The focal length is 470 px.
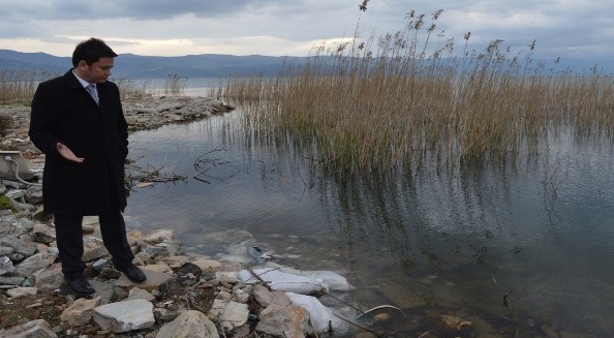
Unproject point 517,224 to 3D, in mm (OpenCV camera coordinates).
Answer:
(2255, 598, 4996)

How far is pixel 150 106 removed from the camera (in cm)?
1720

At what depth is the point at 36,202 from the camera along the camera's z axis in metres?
5.24

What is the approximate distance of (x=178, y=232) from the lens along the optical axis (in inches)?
194

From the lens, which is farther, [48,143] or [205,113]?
[205,113]

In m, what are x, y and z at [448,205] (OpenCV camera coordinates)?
(1.74, 0.45, 5.77)

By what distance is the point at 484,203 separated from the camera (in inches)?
229

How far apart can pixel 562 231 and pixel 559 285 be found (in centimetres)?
141

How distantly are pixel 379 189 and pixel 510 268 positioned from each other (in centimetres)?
274

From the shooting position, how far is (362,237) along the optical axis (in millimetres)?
4798

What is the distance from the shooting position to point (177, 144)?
10.7 metres

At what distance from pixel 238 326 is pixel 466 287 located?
1.83 metres

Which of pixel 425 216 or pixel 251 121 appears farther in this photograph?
pixel 251 121

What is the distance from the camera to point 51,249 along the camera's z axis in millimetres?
3602

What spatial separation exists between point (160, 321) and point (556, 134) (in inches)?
383

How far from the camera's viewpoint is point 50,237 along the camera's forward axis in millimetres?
3985

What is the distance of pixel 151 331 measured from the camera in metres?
2.47

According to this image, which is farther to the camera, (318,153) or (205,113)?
(205,113)

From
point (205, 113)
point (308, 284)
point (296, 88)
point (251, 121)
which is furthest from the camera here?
point (205, 113)

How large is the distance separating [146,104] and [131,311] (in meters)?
16.7

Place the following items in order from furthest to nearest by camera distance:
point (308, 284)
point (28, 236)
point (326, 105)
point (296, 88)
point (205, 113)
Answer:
point (205, 113)
point (296, 88)
point (326, 105)
point (28, 236)
point (308, 284)

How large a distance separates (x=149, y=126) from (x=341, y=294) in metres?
11.6

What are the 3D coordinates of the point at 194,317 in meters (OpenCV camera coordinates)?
(-0.57, 0.75, 2.40)
